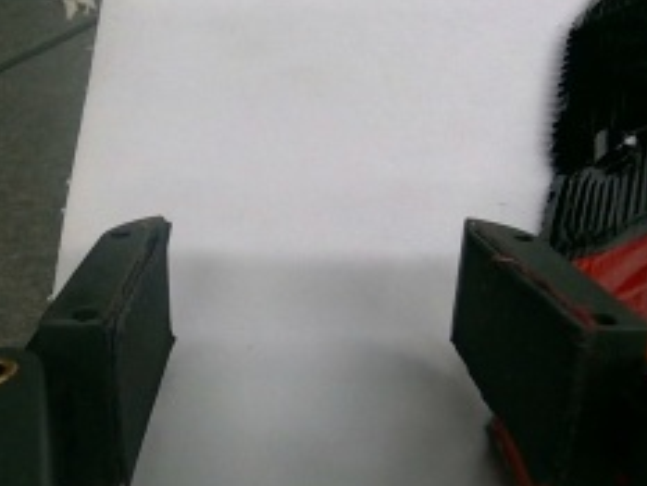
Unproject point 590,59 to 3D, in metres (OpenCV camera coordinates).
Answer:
(0.067, -0.047, 0.160)

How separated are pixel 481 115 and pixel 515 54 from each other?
0.087 feet

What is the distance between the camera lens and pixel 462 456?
0.11 m

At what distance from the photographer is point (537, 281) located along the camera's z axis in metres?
0.08

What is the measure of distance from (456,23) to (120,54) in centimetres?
9.5

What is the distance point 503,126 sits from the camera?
155 millimetres

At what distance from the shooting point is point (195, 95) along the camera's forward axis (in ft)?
0.50

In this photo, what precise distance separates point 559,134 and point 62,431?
13.0cm

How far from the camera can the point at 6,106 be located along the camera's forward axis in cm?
103.9

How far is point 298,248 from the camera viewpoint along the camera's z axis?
0.429 feet

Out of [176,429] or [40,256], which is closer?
[176,429]

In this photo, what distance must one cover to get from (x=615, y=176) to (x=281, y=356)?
0.248ft

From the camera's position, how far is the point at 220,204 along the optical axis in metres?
0.14

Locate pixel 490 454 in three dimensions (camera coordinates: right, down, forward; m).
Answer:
(0.029, 0.038, 0.112)

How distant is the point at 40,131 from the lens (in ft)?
3.33

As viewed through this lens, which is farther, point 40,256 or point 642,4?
point 40,256

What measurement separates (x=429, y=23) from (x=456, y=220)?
6.7 centimetres

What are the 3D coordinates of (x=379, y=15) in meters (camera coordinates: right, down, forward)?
(0.016, -0.065, 0.174)

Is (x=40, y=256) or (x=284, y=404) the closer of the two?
(x=284, y=404)

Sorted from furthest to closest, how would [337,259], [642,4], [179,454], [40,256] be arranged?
1. [40,256]
2. [642,4]
3. [337,259]
4. [179,454]

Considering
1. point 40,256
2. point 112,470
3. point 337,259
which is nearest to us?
point 112,470

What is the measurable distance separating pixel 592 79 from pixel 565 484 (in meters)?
0.11

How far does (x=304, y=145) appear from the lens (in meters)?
0.15
